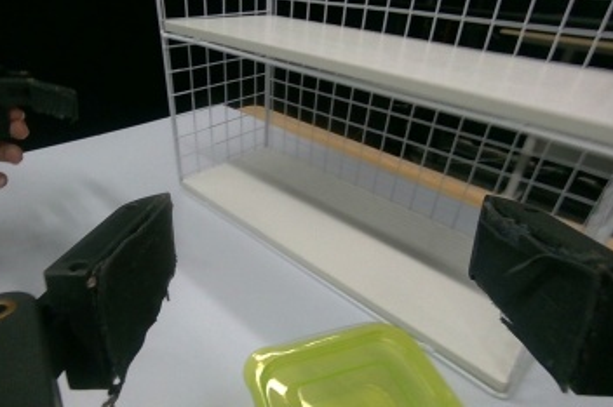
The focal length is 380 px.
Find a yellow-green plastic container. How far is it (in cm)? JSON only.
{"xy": [357, 367], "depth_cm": 23.2}
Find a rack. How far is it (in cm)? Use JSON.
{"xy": [493, 91], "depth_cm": 21.7}
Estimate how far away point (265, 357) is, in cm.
23.0
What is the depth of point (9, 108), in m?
0.315
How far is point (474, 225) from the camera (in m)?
0.425
